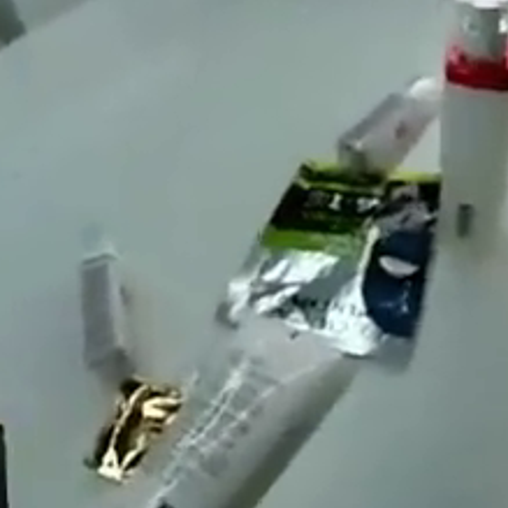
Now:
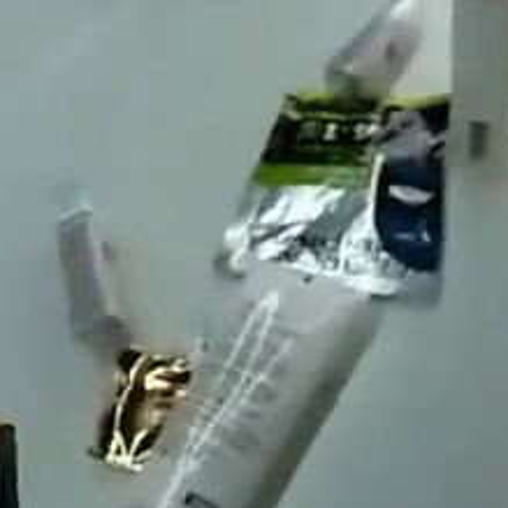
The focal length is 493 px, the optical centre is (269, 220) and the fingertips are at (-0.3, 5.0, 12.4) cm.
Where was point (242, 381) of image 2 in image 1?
[224, 417]
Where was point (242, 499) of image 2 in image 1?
out of view
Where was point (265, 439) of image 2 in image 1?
[236, 467]
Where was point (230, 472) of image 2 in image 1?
[201, 491]
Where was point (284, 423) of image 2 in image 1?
[254, 455]
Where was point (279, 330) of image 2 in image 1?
[262, 377]
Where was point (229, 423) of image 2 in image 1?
[206, 450]
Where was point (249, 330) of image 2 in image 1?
[237, 374]
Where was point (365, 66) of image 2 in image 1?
[375, 142]
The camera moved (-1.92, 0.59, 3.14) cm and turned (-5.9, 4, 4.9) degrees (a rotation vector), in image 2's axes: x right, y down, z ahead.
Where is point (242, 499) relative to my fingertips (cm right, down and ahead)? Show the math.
Match in image 1: out of view, so can't triangulate
Depth ≈ 17.2 cm
Right of the camera ≈ -1.1 cm
Down from the camera ≈ 11.0 cm
From the fingertips = (right, down, depth) − fingertips = (-1.1, 11.0, 17.2) − (-0.3, 5.0, 12.4) = (-0.8, 6.0, 4.8) cm
Would closing now pinch that exact spot? no
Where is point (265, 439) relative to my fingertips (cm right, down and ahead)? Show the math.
Match in image 1: (236, 467)
Lens distortion: noticeable, but triangulation still works here
With the camera's turn undone = (236, 467) rotated by (5.9, -4, -4.9) degrees = (222, 411)
Parallax in x = 222 − 265 = -43 px
Pixels from centre = 222 − 269 = -47 px
Depth = (focal length × move right − pixels from centre × move ahead) / parallax = (493 × (-1.92) − (-47) × 3.14) / (-43) = (-946.56 − (-147.58)) / (-43) = -798.98 / (-43) = 18.6 cm
Right of the camera ≈ -0.2 cm
Down from the camera ≈ 8.9 cm
From the fingertips = (right, down, depth) − fingertips = (-0.2, 8.9, 18.6) − (-0.3, 5.0, 12.4) = (0.1, 3.9, 6.2) cm
Would closing now pinch that exact spot? no
